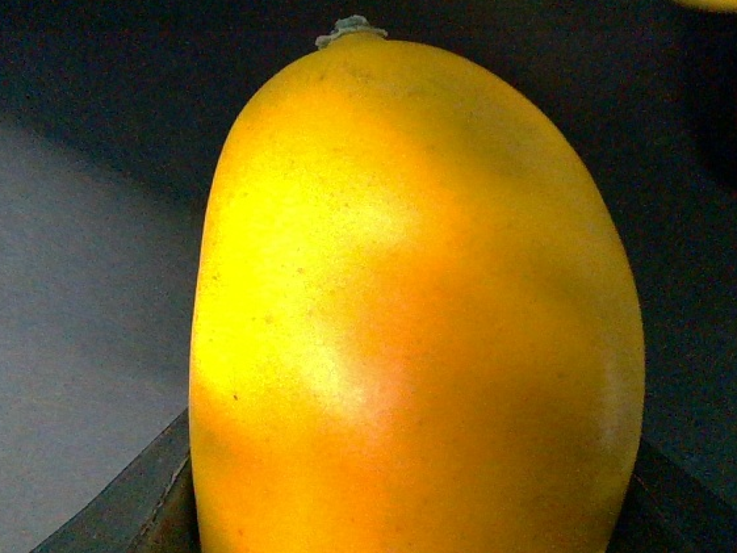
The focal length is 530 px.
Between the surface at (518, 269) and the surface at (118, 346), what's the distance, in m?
roughly 0.106 m

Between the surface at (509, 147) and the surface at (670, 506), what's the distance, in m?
roughly 0.052 m

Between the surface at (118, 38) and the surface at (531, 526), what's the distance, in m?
roughly 0.138 m

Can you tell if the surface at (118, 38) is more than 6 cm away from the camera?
yes

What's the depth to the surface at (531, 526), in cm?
roughly 6.3 cm

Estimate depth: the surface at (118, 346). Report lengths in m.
roughly 0.130 m

